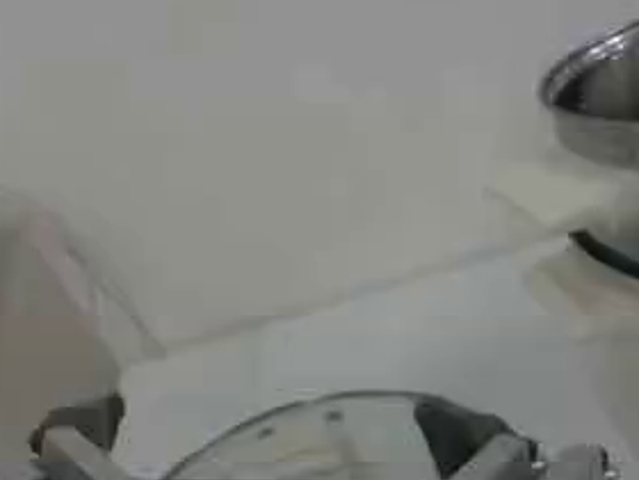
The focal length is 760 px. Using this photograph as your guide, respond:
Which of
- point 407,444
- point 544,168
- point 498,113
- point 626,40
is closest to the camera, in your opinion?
point 544,168

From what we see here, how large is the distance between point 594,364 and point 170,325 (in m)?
0.411

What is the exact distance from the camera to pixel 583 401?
533 mm

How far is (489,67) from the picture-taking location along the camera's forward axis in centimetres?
70.0

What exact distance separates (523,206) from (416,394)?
26.5cm

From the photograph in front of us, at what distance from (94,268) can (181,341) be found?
0.118 metres

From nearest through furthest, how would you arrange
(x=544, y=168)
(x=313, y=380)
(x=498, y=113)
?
(x=544, y=168) → (x=313, y=380) → (x=498, y=113)

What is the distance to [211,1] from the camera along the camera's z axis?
2.228 ft

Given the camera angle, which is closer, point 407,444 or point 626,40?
point 626,40

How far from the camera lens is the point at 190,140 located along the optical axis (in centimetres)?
71.8

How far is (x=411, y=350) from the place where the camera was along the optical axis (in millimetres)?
647

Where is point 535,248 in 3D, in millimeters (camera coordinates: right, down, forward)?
(203, 7, 746)

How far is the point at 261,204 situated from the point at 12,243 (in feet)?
0.855

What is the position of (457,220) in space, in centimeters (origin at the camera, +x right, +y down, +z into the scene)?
(13.0, -1.9, 74.4)

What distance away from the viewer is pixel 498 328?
0.644 meters

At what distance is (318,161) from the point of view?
726 mm

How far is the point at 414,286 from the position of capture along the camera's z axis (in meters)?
0.746

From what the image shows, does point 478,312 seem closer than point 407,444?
No

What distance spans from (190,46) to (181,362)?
0.311 m

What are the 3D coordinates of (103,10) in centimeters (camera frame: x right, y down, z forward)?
(-20.1, -21.3, 68.1)

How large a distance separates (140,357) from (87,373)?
63 mm

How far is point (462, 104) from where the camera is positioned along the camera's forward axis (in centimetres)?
71.0

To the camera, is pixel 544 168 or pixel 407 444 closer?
pixel 544 168
